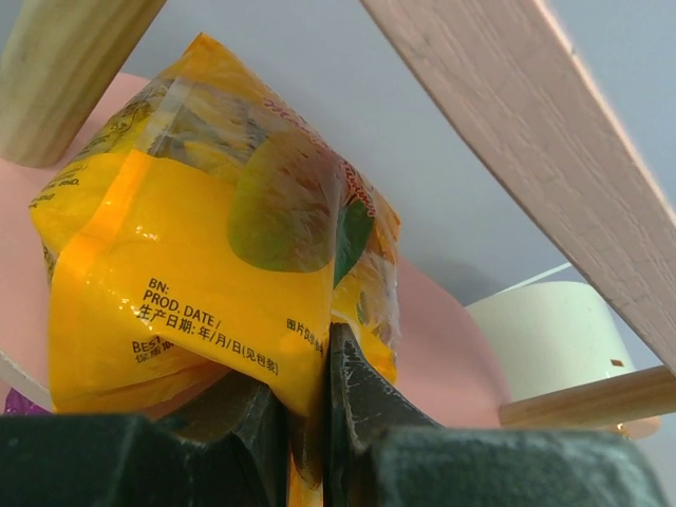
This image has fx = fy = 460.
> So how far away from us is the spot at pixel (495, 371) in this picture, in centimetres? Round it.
About 37 centimeters
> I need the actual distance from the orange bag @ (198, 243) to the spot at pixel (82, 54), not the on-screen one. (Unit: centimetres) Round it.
About 7 centimeters
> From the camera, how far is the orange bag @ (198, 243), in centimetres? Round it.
About 12 centimeters
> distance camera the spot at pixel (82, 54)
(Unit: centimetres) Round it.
About 14 centimeters
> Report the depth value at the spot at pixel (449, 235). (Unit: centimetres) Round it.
About 65 centimeters
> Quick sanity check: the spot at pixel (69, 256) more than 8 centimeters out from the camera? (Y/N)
Y
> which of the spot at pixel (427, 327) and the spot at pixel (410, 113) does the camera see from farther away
The spot at pixel (410, 113)
